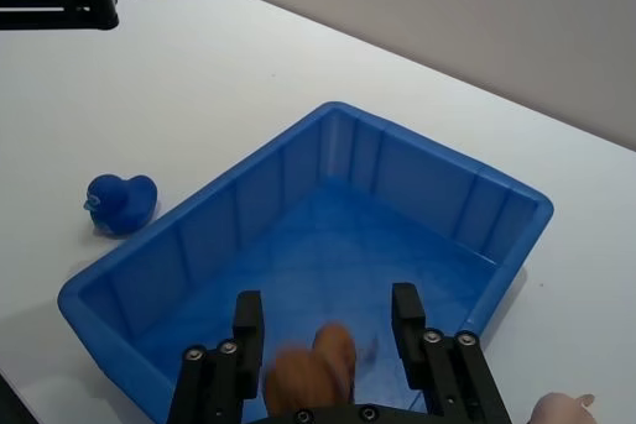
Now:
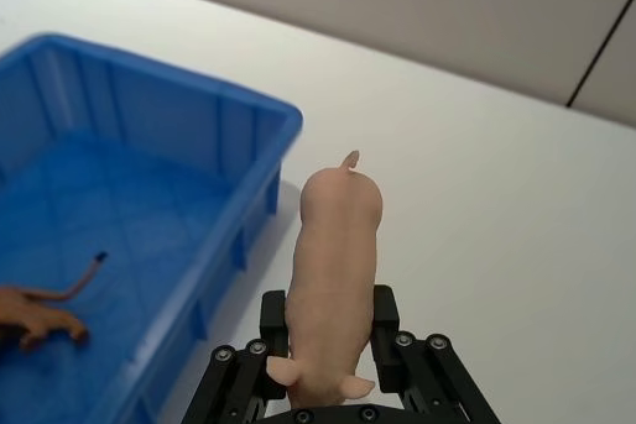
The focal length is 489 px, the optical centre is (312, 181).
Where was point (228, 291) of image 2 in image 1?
hidden
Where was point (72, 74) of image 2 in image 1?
[346, 136]
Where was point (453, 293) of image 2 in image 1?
out of view
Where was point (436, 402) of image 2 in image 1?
on the gripper
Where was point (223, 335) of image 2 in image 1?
hidden
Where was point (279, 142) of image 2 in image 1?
[533, 230]
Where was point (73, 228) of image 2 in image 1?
[332, 263]
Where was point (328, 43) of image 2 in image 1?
[553, 127]
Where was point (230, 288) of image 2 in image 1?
hidden
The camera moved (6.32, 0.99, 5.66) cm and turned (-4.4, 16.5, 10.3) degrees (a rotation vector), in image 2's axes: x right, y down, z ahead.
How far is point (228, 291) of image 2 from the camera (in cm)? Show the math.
Same point in image 1: hidden, so can't triangulate
Depth ≈ 27.0 cm
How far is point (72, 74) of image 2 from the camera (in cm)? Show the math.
Same point in image 1: (346, 136)
Lens distortion: small
With the camera's turn undone = (346, 136) rotated by (4.4, -16.5, -10.3) degrees = (191, 104)
Shift in x = 191 - 72 = 119 px
Pixels from centre = 191 - 312 = -121 px
Depth = (focal length · move right - pixels from centre · move ahead) / shift = (489 · 6.32 - (-121) · 5.66) / 119 = (3090.48 - (-684.86)) / 119 = 3775.34 / 119 = 31.7 cm
